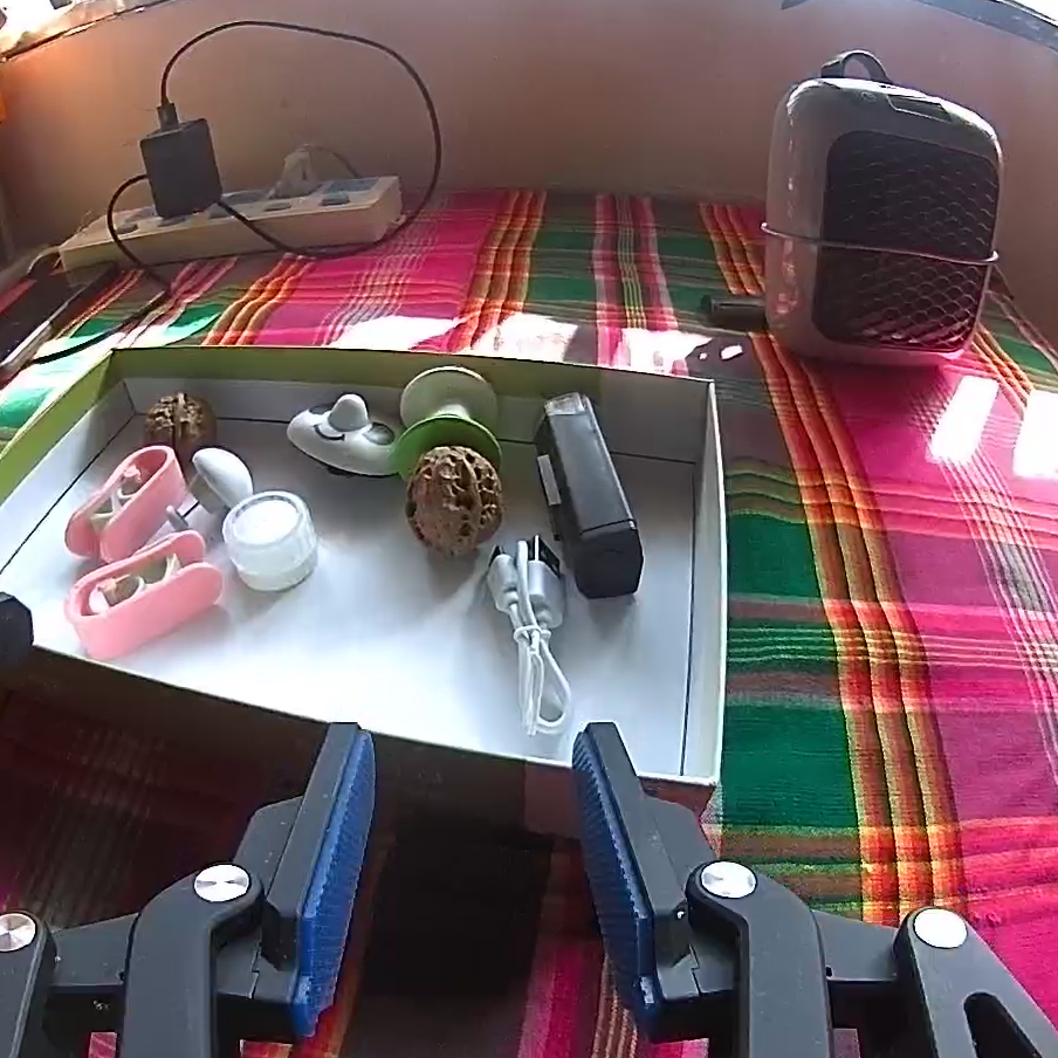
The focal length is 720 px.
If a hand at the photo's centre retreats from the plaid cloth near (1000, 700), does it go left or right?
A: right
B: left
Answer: B: left
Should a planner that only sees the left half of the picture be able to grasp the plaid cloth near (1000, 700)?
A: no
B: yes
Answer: A: no
